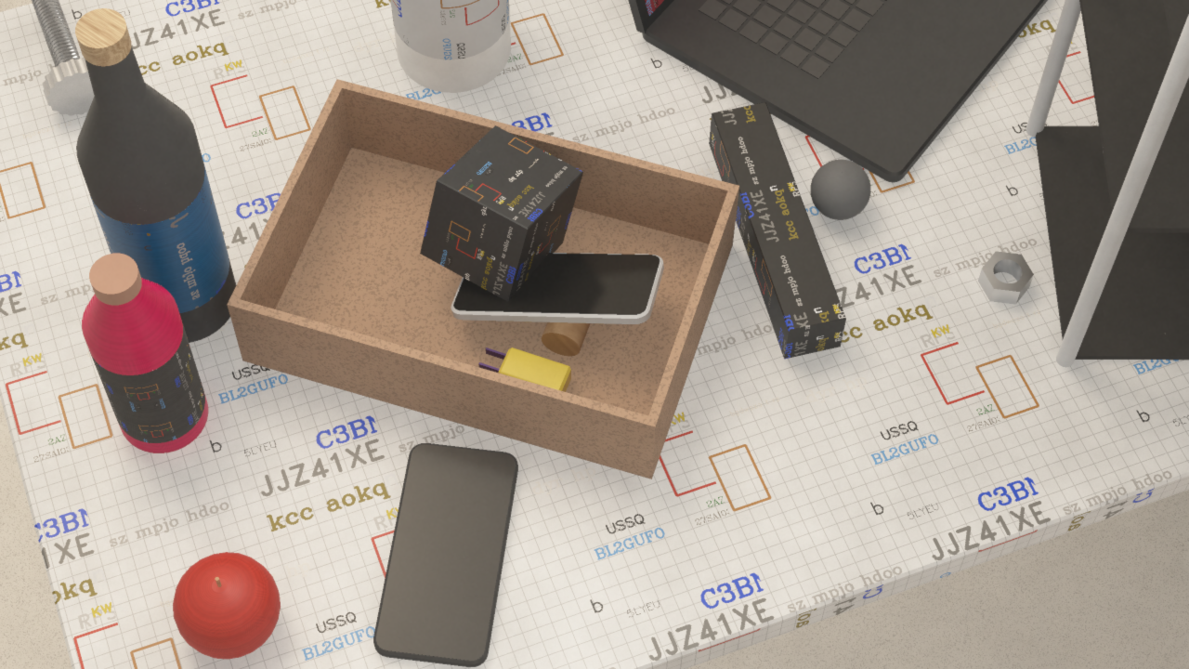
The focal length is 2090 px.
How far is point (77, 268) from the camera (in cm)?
150.2
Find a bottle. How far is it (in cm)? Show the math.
Position in the image: (143, 358)
Edge pixels: (96, 370), (185, 335)
Span in pixels = √((185 − 96)² + (370 − 335)²) = 96 px
True span ≈ 6.0 cm
Depth = focal length × true span ÷ span in pixels = 2090 × 6.0 ÷ 96 = 130.6 cm
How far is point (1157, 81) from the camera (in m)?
1.39
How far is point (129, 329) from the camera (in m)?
1.31
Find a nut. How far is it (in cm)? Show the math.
Position in the image: (1010, 267)
Edge pixels: (988, 298), (1022, 256)
Span in pixels = √((1022 − 988)² + (298 − 256)²) = 54 px
True span ≈ 4.0 cm
Depth = focal length × true span ÷ span in pixels = 2090 × 4.0 ÷ 54 = 154.8 cm
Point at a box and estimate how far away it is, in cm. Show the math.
Position in the image: (500, 212)
Edge pixels: (463, 277), (535, 147)
Span in pixels = √((535 − 463)² + (277 − 147)²) = 149 px
True span ≈ 10.4 cm
Depth = focal length × true span ÷ span in pixels = 2090 × 10.4 ÷ 149 = 145.9 cm
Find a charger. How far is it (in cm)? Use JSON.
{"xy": [531, 368], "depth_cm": 143.9}
